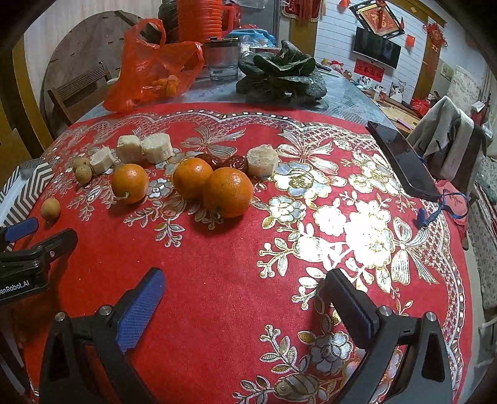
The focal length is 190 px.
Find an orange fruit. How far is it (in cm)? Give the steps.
Position in the image: (228, 190)
Edges: (206, 182), (250, 202)
Apparent span = sqrt((250 - 206)^2 + (202 - 182)^2) = 48 px
True span ≈ 3.2 cm
Distance from the camera = focal length * true span / apparent span = 190 * 3.2 / 48 = 12.7 cm
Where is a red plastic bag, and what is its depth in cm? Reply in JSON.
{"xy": [147, 63], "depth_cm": 20.6}
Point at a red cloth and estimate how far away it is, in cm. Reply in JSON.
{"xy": [201, 344], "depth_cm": 8.8}
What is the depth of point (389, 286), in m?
0.103
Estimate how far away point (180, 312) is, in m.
0.099
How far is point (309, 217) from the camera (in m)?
0.140
